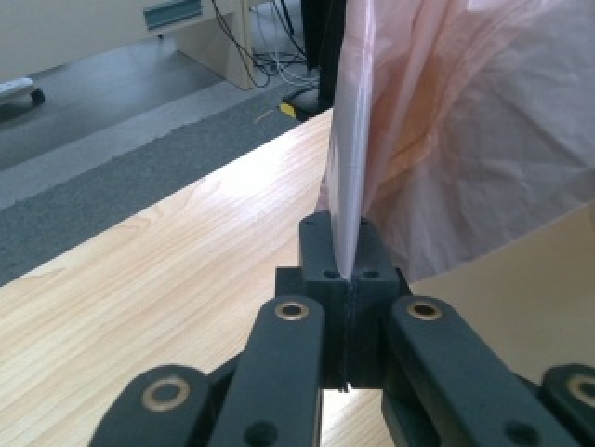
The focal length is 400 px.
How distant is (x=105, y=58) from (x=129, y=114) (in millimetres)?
556

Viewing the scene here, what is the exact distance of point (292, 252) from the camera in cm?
34.9

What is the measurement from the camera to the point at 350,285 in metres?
0.082

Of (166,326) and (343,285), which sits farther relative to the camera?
(166,326)

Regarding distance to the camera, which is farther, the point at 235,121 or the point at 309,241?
the point at 235,121

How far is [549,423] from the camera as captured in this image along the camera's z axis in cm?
5.1

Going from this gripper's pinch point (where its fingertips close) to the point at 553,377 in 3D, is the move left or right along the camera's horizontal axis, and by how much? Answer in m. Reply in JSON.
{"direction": "right", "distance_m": 0.028}

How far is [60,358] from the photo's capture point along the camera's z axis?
0.279 m

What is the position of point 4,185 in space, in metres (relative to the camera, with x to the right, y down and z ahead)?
(-0.951, -0.124, 1.281)

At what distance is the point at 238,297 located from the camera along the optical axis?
0.316 meters

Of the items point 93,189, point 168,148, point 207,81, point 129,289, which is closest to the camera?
point 129,289

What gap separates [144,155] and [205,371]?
4.138ft

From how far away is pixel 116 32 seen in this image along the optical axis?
4.077ft

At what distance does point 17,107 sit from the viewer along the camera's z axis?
5.245 ft

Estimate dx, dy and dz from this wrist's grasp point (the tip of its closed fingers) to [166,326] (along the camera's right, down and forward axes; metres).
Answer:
(-0.106, 0.070, 0.185)

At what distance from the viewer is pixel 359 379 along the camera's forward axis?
8.4cm

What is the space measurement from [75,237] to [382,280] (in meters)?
1.238

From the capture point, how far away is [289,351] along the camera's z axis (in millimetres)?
61

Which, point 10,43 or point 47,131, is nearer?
point 10,43

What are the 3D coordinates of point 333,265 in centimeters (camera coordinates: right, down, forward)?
(0.8, 0.9, 8.7)

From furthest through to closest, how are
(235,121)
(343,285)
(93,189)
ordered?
(235,121) > (93,189) > (343,285)

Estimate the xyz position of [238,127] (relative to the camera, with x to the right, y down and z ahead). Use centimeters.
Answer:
(-22.1, -36.1, 151.5)

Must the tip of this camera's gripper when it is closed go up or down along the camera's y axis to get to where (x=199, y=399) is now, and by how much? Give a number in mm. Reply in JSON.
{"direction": "down", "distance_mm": 18}

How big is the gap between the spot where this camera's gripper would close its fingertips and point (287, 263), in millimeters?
230

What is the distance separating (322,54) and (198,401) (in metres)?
1.557

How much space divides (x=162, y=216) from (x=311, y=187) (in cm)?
14.7

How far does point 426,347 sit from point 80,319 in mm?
305
